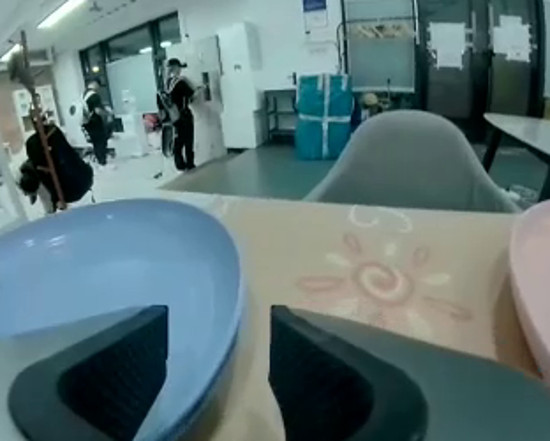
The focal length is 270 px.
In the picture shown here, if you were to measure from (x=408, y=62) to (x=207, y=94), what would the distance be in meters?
2.569

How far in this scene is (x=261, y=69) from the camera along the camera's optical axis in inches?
125.38

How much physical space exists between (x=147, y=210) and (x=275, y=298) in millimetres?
141

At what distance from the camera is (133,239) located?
0.716 ft

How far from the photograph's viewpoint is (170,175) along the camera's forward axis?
127.28 inches

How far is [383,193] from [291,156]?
7.861 feet

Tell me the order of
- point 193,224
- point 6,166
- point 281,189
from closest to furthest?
point 193,224
point 6,166
point 281,189

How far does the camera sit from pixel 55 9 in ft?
6.104

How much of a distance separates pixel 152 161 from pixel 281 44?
2638 millimetres

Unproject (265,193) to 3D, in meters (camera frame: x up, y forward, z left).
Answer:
(0.217, 2.149, 0.074)

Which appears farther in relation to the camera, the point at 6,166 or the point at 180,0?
the point at 180,0

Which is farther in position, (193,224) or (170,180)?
(170,180)

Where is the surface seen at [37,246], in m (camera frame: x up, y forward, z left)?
(-0.025, 0.145, 0.166)

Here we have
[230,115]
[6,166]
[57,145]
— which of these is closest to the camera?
[6,166]

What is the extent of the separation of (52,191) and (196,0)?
340.1 cm

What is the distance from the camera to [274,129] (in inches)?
138.69

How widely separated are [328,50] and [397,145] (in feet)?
9.692

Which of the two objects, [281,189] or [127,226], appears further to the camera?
[281,189]

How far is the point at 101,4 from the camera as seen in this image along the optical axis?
2.754 meters

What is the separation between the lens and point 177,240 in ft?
0.688

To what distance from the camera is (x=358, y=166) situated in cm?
61.4

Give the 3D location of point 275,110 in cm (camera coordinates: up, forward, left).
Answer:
(146.4, 339.6, -4.8)

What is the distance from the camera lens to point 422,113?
590 millimetres
